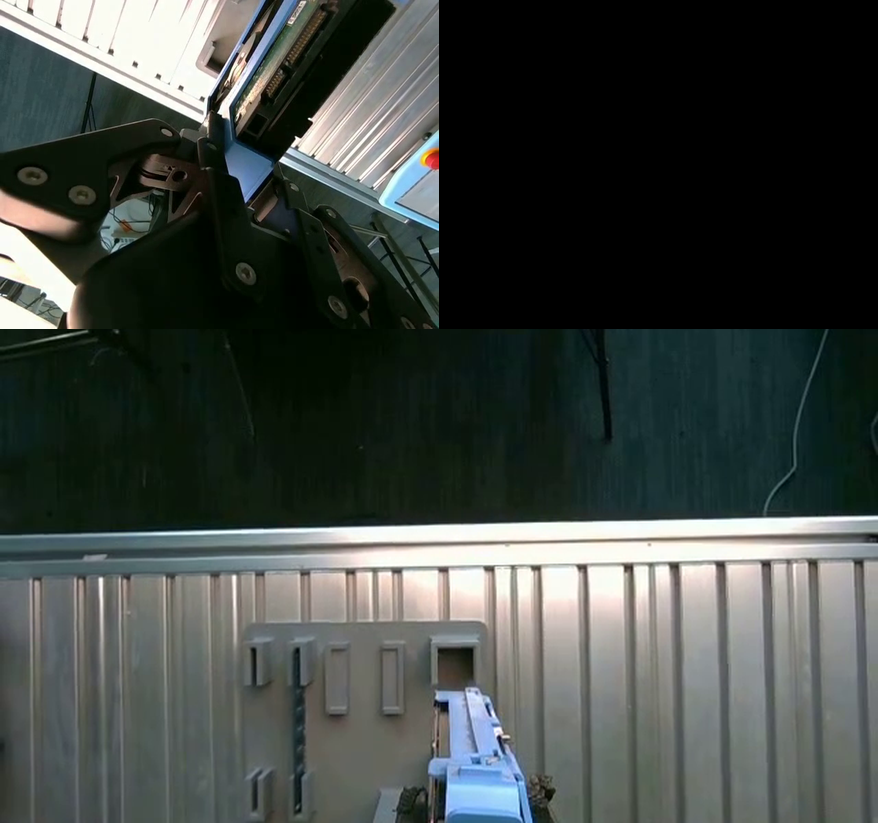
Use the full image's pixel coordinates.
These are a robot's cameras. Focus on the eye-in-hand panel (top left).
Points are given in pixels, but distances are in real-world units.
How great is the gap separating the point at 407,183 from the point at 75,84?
130.1 cm

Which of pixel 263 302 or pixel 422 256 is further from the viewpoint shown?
pixel 422 256

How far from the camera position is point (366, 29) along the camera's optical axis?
0.097 metres

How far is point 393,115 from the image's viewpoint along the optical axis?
47.8cm

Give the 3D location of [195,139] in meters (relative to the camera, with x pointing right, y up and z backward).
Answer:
(-0.010, 0.011, -0.121)

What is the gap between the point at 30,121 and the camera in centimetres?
132.5

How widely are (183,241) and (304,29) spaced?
0.091 m

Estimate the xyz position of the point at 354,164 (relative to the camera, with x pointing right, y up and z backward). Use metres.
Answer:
(0.265, -0.002, -0.528)

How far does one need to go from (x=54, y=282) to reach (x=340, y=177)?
1.824 feet

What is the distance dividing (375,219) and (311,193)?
0.479m

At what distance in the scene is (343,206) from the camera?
63.74 inches

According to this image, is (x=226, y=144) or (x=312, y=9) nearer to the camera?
(x=312, y=9)

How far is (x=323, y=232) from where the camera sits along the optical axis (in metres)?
0.096

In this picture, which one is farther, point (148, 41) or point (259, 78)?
point (148, 41)

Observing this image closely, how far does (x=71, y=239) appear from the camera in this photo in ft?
0.222

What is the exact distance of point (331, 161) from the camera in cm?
52.4

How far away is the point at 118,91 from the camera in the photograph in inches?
48.88

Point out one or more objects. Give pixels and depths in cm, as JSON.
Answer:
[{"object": "shaded disk", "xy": [274, 72], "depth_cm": 11.5}]
